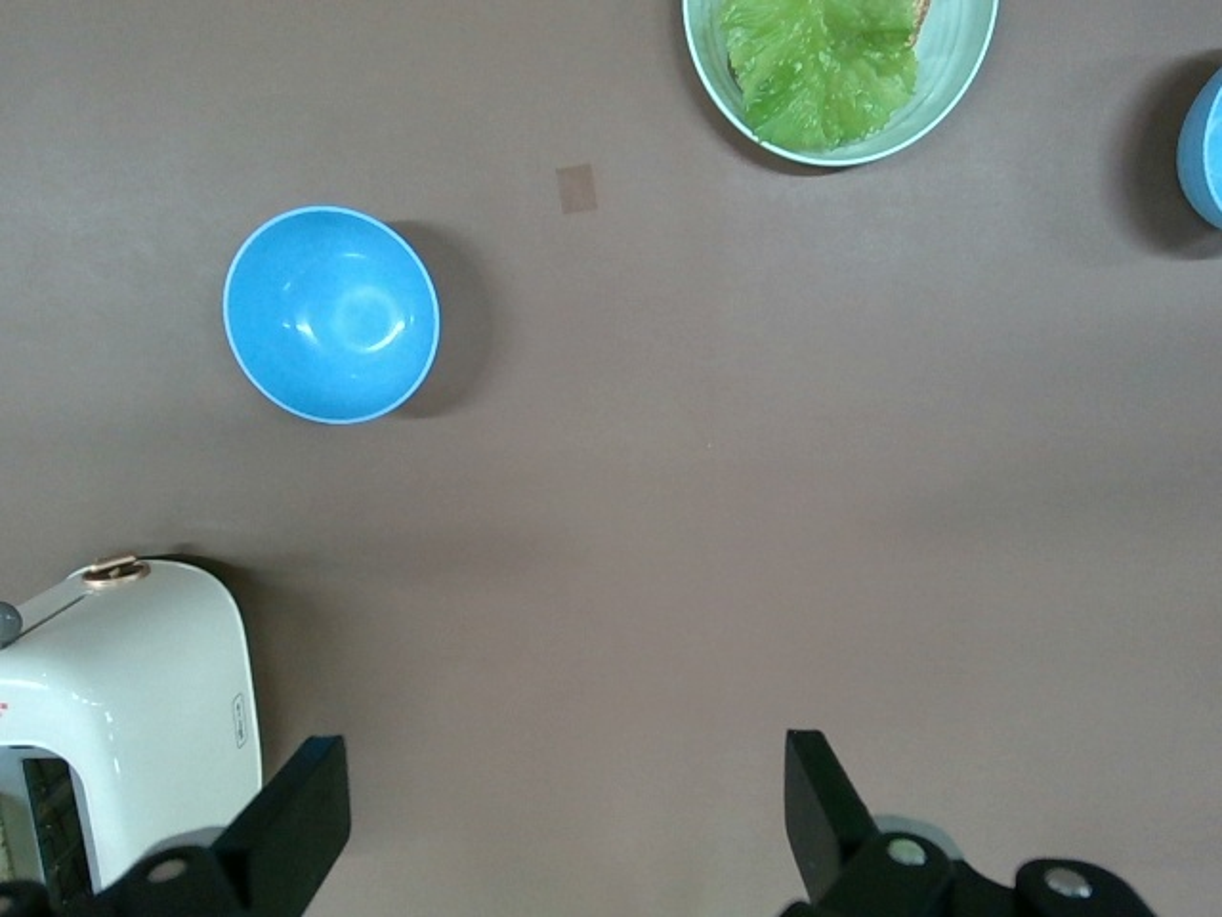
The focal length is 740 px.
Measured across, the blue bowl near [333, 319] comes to 13.2 cm.
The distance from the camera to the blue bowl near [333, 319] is 50.5 cm.
